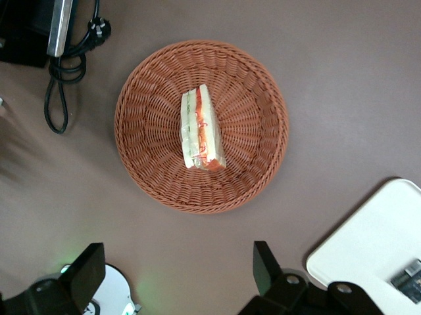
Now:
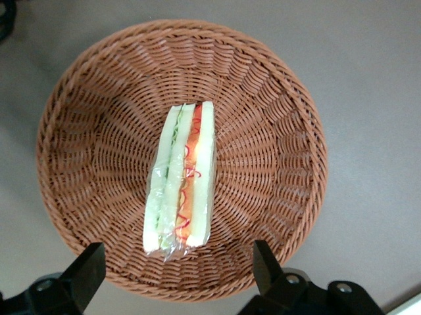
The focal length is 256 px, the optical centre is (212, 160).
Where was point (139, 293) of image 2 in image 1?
[189, 211]
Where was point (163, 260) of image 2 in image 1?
[200, 191]
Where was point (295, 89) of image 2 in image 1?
[255, 66]
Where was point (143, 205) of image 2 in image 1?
[180, 159]
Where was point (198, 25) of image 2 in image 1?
[190, 43]
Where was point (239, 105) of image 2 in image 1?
[227, 83]
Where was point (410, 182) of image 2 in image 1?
[354, 110]
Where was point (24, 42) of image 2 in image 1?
[93, 76]
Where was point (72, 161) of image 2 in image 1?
[134, 139]
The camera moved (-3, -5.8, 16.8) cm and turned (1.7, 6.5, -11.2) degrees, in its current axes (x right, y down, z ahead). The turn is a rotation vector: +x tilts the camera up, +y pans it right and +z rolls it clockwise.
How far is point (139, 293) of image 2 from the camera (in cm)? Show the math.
In image 1: (189, 211)
Lens distortion: small
Without the rotation = (189, 211) rotated by (-1.7, -6.5, 11.2) degrees = (149, 211)
Disparity in y = 211 − 293 = -82 px
Pixels from centre = 211 − 160 = 51 px
Depth = (focal length × move down − pixels from centre × move ahead) / disparity = (256 × (-5.8) − 51 × 16.8) / (-82) = (-1484.8 − 856.8) / (-82) = -2341.6 / (-82) = 28.6 cm
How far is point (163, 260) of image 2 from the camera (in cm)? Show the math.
In image 1: (200, 191)
Lens distortion: small
Without the rotation = (200, 191) rotated by (-1.7, -6.5, 11.2) degrees = (164, 193)
Disparity in y = 193 − 260 = -67 px
Pixels from centre = 193 − 160 = 33 px
Depth = (focal length × move down − pixels from centre × move ahead) / disparity = (256 × (-5.8) − 33 × 16.8) / (-67) = (-1484.8 − 554.4) / (-67) = -2039.2 / (-67) = 30.4 cm
